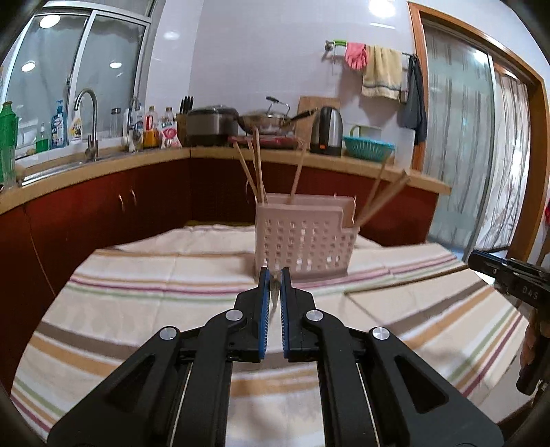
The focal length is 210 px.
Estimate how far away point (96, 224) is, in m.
0.513
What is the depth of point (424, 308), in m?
0.296
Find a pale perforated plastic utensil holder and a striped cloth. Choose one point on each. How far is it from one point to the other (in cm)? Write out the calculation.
Pale perforated plastic utensil holder: pixel (310, 236), depth ~ 33.8 cm
Striped cloth: pixel (182, 276), depth ~ 35.6 cm
Difference in the image plane ~ 24.1 cm
Depth difference = 35.6 - 33.8 = 1.8 cm
Distance = sqrt(difference in the image plane**2 + depth difference**2) = sqrt(24.1**2 + 1.8**2) = 24.2 cm
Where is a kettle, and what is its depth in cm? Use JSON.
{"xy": [327, 121], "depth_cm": 80.9}
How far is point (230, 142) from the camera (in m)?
0.980
